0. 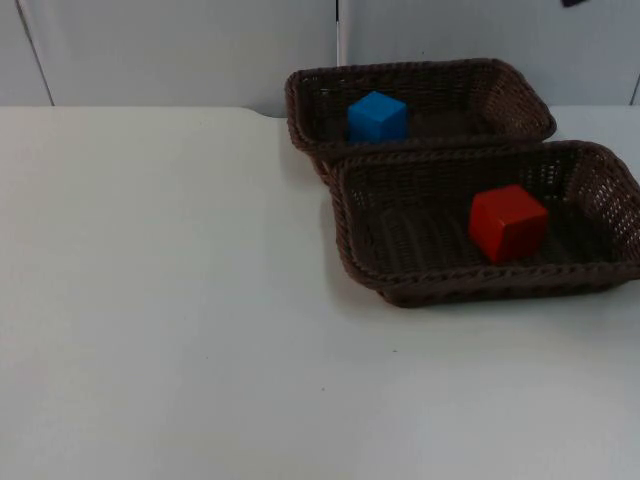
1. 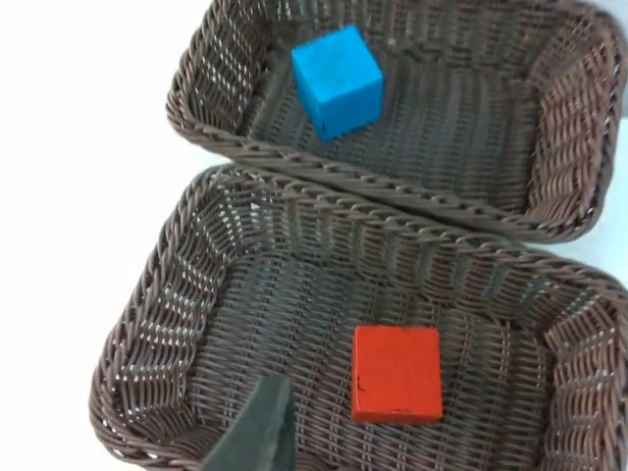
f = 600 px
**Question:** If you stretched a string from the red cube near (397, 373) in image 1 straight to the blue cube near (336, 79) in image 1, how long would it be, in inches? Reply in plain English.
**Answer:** I'd say 7.9 inches.

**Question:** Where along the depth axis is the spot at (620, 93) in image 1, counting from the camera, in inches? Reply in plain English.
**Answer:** I'd estimate 15.8 inches.

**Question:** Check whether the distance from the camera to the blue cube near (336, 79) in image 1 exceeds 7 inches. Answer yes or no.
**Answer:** yes

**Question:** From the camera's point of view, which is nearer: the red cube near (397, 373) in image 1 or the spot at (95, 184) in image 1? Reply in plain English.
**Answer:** Looks like the red cube near (397, 373) in image 1.

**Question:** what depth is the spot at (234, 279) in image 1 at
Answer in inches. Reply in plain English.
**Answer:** Depth: 16.4 inches.

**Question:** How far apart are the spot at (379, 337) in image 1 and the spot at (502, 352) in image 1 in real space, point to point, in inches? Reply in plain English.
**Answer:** My estimate is 3.8 inches.

